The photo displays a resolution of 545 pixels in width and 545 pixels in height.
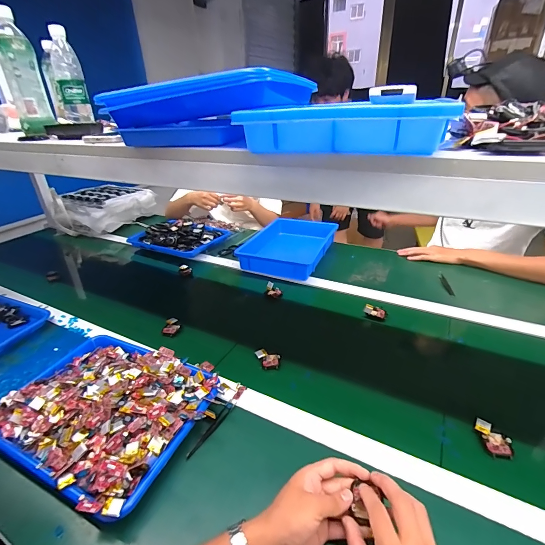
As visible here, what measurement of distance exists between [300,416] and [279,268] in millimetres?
439

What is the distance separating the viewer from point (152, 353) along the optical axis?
1.976 feet

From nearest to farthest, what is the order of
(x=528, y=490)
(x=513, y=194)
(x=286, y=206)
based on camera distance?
1. (x=513, y=194)
2. (x=528, y=490)
3. (x=286, y=206)

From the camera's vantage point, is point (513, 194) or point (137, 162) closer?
point (513, 194)

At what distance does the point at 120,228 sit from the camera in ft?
4.223

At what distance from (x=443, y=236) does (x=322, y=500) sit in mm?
984

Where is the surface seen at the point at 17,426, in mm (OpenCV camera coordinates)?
(-406, 245, 503)

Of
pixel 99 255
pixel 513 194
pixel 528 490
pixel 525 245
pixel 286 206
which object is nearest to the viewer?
pixel 513 194

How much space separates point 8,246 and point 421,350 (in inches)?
68.63

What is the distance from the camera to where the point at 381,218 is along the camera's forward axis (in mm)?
1465

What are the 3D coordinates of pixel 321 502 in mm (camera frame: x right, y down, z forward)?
(55, 257, 361)

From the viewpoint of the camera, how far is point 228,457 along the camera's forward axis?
0.482m

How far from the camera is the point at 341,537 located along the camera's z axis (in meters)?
0.368

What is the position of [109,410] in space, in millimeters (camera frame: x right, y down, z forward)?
(-243, 205, 474)

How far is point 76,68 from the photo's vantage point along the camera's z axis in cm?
75.0

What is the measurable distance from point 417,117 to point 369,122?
0.133 feet

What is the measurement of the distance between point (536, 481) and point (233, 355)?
503 mm

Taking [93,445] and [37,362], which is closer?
[93,445]

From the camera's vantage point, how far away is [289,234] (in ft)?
3.957

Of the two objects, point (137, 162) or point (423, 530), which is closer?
point (423, 530)

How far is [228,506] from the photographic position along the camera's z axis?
1.452 feet

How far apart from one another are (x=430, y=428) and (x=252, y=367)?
321 mm

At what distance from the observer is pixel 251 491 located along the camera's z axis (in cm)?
45.5
